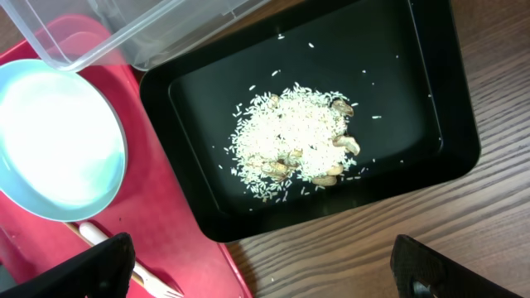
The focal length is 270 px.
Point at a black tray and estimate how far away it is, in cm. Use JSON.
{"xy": [363, 32], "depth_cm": 24.8}
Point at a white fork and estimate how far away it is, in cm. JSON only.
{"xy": [91, 231], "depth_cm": 33.2}
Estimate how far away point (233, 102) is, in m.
0.28
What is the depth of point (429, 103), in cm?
25.7
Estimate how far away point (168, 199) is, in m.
0.32
